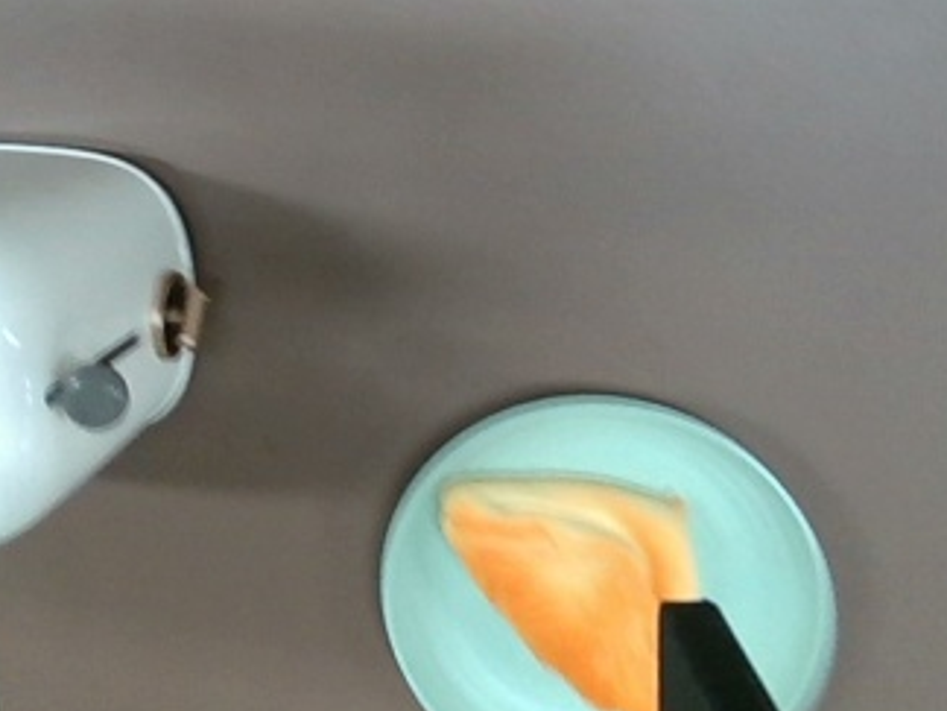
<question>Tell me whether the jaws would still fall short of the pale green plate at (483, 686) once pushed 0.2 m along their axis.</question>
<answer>yes</answer>
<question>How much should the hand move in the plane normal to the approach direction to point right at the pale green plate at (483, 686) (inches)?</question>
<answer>1.8 in to the right / 8.9 in down</answer>
